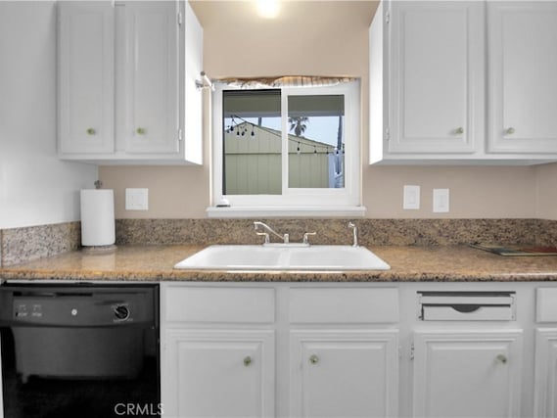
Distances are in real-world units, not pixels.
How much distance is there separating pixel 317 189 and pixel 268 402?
119 cm

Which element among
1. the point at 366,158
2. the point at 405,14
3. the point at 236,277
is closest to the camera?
the point at 236,277

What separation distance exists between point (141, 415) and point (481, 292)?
55.0 inches

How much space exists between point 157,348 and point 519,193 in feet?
6.77

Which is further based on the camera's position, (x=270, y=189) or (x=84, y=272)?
(x=270, y=189)

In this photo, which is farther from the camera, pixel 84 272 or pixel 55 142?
pixel 55 142

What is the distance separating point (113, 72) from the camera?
1639mm

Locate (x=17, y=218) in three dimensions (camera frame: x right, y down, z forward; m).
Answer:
(-1.10, 0.04, 1.44)

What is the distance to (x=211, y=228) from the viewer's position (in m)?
1.97

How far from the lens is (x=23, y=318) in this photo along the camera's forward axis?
130 centimetres

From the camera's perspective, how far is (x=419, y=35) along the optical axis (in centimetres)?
160

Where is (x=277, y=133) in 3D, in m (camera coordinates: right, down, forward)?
(-0.01, -0.46, 2.08)

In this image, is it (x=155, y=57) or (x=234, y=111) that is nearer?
(x=155, y=57)

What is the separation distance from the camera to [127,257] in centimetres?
158

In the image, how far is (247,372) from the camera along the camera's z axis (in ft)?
4.29

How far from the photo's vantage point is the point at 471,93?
159cm

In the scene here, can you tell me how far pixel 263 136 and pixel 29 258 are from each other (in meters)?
1.34

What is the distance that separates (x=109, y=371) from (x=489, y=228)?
2.04 m

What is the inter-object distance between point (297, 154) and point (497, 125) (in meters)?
1.04

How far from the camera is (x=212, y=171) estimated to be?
205 centimetres

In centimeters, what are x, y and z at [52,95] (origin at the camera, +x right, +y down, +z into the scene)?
(-109, -55, 164)

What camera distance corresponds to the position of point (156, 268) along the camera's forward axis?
1346 millimetres

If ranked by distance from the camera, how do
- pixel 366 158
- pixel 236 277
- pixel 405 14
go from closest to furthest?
pixel 236 277, pixel 405 14, pixel 366 158
